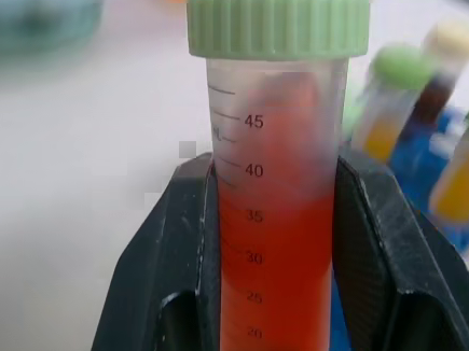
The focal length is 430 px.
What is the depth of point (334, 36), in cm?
6.7
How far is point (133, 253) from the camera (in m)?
0.066
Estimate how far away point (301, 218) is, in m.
0.079
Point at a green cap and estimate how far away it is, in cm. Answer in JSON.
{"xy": [281, 22], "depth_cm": 6.5}
